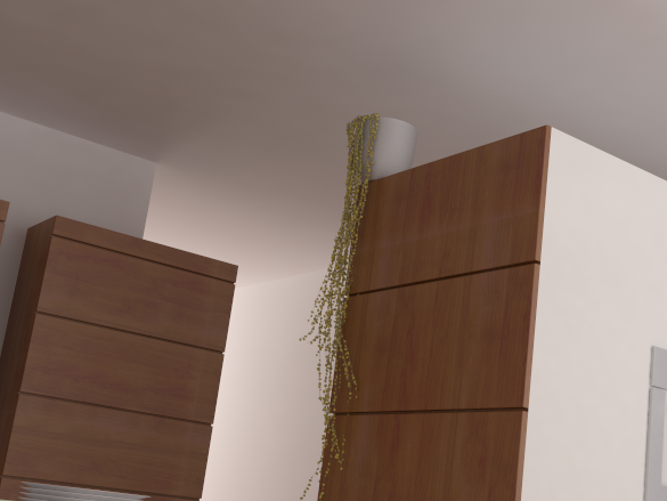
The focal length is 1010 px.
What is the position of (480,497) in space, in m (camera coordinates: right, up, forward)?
(0.39, -0.65, 2.65)

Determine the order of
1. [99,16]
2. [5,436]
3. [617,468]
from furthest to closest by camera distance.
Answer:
[5,436] > [99,16] > [617,468]

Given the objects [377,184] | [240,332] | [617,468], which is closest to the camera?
[617,468]

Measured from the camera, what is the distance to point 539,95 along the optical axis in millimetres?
3786

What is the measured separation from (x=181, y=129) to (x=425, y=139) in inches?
44.4

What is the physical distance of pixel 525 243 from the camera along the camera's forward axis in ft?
9.04

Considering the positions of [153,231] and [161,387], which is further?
[153,231]

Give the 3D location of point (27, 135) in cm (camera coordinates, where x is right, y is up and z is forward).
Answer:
(-141, 53, 483)

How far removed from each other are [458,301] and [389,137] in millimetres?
770

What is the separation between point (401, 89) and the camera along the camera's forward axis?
154 inches

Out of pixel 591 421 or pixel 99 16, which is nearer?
pixel 591 421

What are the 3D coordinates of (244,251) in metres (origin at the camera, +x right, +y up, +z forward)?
(-0.58, -0.01, 6.70)

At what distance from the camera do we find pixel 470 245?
2948 millimetres

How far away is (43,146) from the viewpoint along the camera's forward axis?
4863 millimetres

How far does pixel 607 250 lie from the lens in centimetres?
288

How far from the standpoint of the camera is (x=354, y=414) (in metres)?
3.25

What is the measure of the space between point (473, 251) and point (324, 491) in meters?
0.94

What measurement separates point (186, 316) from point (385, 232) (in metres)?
1.69

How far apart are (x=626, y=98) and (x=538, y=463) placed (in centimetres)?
167

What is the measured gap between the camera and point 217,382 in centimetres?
478

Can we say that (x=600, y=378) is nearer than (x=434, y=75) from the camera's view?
Yes

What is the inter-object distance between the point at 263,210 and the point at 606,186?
10.0ft

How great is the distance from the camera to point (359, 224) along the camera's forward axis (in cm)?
339
